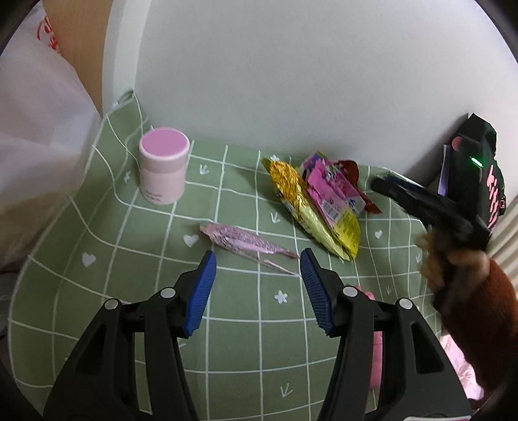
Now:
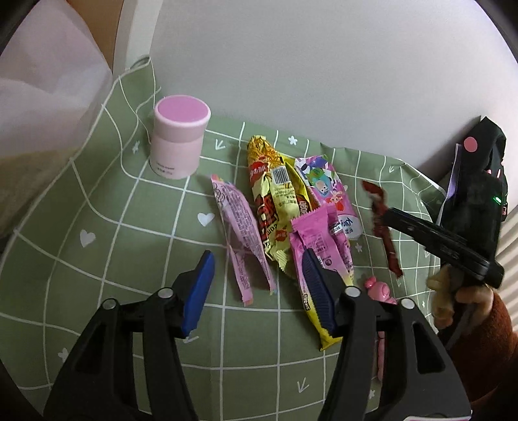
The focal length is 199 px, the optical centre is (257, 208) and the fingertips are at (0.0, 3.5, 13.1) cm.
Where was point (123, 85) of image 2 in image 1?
[111, 122]
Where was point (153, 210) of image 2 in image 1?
[144, 233]
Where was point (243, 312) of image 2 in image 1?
[228, 323]
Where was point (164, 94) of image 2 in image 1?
[151, 124]
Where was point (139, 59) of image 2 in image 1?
[124, 93]
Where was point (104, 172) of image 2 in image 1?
[99, 203]
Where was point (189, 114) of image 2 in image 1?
[170, 147]
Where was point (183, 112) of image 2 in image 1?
[165, 146]
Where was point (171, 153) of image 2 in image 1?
[157, 182]
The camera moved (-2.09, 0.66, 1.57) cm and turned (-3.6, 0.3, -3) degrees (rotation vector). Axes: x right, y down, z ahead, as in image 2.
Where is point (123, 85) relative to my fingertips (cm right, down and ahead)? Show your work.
Same point in image 1: (111, 122)
Lens distortion: too large to triangulate
Estimated depth ≈ 11.1 cm
Right of the camera ≈ -10.9 cm
Down from the camera ≈ -9.9 cm
Offset = (right, down, depth) - fingertips = (-10.9, -9.9, 11.1) - (0.0, 3.5, 13.1) = (-10.9, -13.4, -2.0) cm
Between the fingers? no
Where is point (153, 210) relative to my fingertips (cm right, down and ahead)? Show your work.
Same point in image 1: (144, 233)
Lens distortion: too large to triangulate
Estimated depth ≈ 15.3 cm
Right of the camera ≈ -8.9 cm
Down from the camera ≈ 0.2 cm
Offset = (right, down, depth) - fingertips = (-8.9, 0.2, 15.3) - (0.0, 3.5, 13.1) = (-8.9, -3.3, 2.2) cm
Between the fingers? no
